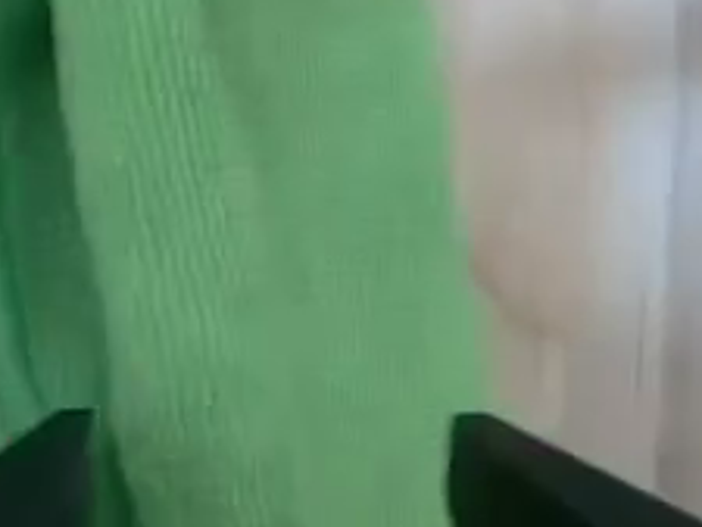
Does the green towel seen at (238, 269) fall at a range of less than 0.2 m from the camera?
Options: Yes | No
Yes

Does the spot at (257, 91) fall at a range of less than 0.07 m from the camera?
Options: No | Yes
No

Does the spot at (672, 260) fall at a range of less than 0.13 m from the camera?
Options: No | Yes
No

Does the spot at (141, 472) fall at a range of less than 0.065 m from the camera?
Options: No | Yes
No

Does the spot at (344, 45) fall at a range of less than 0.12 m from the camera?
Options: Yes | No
No

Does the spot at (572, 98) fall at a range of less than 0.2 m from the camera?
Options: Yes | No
No

